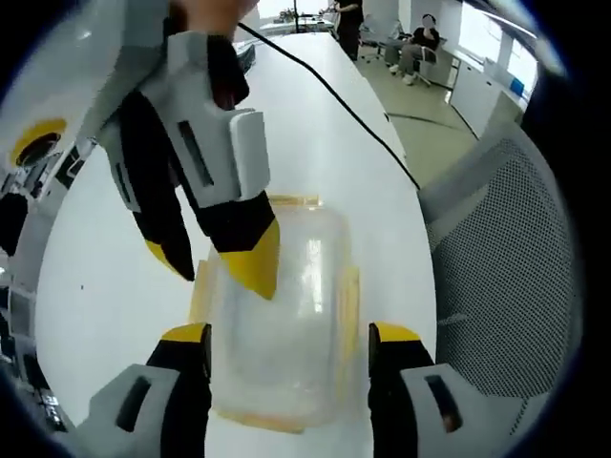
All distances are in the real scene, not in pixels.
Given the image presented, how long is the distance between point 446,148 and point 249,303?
1976 mm

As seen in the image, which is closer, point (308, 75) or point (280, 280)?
point (280, 280)

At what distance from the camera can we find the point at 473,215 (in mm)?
167

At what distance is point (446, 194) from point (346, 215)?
0.136 meters

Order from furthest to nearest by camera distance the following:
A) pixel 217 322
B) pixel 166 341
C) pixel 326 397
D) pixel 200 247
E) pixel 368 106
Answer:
pixel 368 106 > pixel 200 247 > pixel 217 322 > pixel 326 397 > pixel 166 341

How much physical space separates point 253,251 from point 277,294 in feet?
0.432

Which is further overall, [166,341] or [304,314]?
[304,314]

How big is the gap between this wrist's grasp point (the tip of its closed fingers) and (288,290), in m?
0.080

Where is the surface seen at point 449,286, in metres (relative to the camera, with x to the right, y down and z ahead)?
(0.178, 0.067, 0.189)

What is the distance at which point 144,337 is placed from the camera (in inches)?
7.25

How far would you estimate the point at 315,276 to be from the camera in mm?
207

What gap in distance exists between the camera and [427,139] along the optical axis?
142.4 cm

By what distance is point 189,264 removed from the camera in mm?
129

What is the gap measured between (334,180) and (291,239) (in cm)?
10.0

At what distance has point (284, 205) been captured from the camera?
0.251 m

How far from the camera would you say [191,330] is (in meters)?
0.079

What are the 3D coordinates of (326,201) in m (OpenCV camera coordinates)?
(0.030, -0.036, 0.248)

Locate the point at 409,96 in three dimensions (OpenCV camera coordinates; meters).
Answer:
(1.313, -1.634, 1.800)

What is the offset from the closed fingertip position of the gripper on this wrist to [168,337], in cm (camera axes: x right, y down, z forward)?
(-5.7, -0.3, -5.7)

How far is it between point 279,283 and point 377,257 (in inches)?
4.32

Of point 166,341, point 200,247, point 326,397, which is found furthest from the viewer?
point 200,247

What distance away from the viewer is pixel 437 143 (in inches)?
54.93

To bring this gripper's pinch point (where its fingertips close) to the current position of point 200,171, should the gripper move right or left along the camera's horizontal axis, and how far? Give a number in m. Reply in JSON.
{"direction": "left", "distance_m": 0.034}

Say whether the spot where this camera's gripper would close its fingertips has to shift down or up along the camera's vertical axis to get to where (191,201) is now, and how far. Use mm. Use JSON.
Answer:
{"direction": "up", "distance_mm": 62}

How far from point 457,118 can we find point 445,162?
1.088 metres

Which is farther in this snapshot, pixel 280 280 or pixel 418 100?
pixel 418 100

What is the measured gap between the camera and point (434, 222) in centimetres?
22.5
